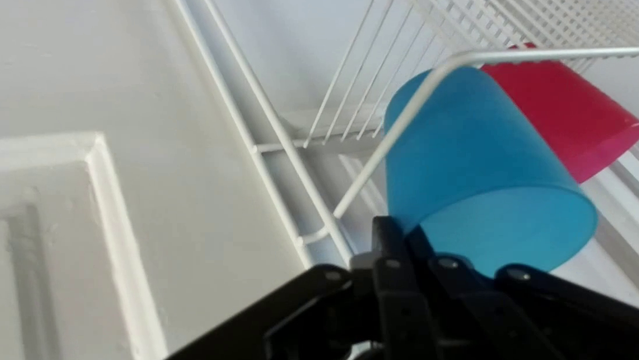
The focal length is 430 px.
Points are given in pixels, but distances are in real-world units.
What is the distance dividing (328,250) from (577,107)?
15.3 centimetres

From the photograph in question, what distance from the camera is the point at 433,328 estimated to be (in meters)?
0.091

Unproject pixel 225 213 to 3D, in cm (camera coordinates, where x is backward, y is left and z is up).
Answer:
(-22.1, 4.9, -1.7)

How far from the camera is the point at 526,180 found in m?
0.134

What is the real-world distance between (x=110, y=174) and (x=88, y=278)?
55mm

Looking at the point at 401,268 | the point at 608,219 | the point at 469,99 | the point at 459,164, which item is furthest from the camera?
the point at 608,219

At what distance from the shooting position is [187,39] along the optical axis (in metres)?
0.300

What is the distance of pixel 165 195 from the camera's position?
0.218 metres

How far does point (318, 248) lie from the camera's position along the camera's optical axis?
0.727 feet

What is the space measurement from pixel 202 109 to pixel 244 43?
0.086 meters

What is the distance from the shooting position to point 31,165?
21.4cm

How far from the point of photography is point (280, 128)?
0.233m

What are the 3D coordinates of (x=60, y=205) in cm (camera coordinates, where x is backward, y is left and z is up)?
(-20.4, 12.4, -1.2)

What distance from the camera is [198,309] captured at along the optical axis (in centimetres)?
18.7

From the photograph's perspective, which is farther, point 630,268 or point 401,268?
point 630,268

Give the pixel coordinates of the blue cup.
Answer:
(473, 149)

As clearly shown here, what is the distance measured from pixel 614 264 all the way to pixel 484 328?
26.0 cm

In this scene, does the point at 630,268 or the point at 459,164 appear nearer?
the point at 459,164
